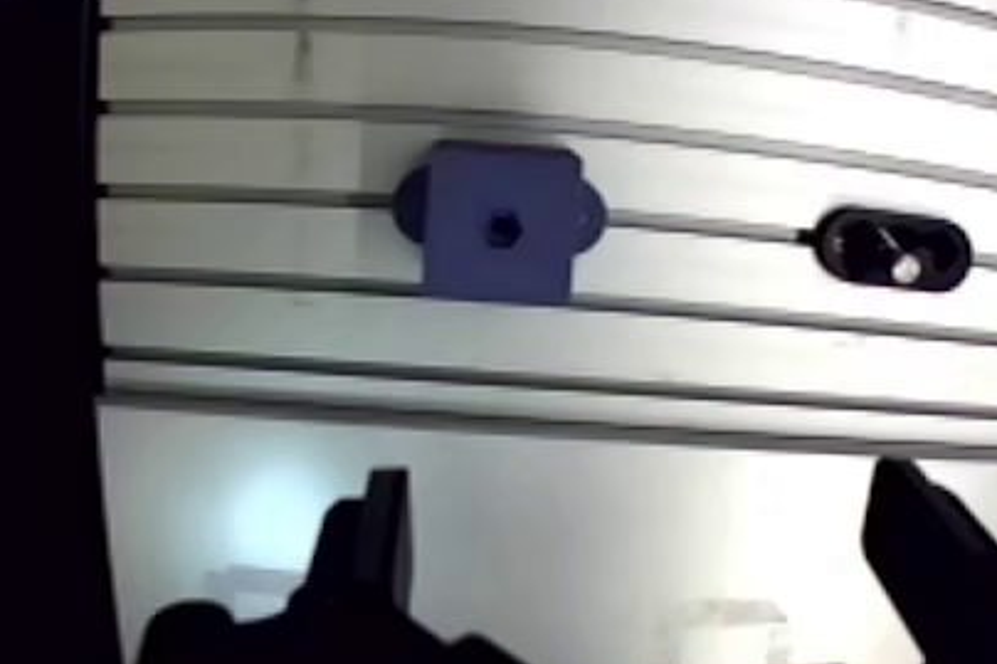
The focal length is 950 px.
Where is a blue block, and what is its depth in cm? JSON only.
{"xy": [534, 250], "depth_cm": 46.5}
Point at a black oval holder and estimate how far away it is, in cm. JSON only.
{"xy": [845, 245], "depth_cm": 52.0}
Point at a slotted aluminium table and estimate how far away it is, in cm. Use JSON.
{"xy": [670, 124], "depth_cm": 51.2}
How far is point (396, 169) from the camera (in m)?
0.522
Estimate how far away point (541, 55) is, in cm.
50.2
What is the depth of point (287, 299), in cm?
54.7
